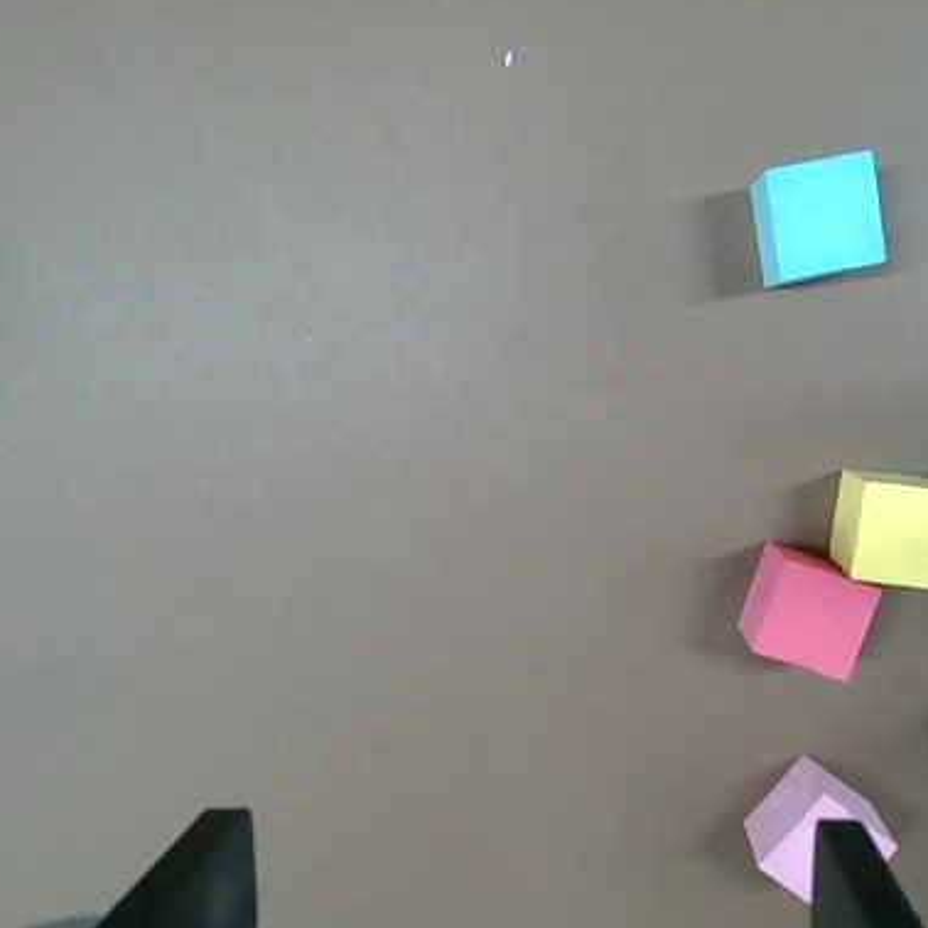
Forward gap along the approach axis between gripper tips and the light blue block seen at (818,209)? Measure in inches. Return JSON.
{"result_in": 14.8}
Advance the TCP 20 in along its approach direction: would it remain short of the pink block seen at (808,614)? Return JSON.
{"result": false}
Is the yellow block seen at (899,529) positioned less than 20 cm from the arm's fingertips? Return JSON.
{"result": false}
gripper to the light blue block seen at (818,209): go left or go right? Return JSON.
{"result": "right"}
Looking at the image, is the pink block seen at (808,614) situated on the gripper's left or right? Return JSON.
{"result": "right"}
